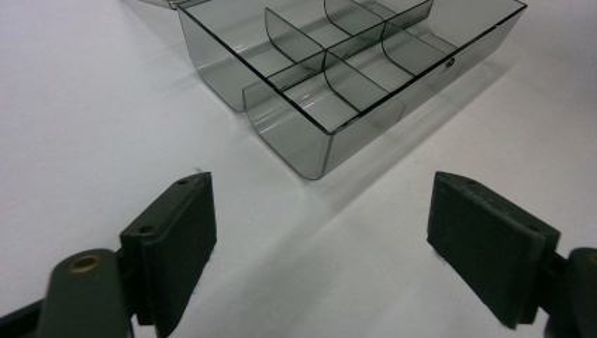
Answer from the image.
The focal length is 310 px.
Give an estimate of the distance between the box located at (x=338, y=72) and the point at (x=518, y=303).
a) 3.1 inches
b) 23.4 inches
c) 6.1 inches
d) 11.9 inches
c)
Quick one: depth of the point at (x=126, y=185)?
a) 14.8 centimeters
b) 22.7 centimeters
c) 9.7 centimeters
a)
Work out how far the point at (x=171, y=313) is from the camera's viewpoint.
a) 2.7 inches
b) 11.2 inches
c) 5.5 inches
a)
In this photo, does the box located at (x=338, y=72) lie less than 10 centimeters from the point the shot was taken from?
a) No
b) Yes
a)
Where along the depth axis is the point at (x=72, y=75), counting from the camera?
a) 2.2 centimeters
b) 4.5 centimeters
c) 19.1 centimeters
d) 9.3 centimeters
c)
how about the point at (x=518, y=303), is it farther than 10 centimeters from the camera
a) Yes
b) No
b)
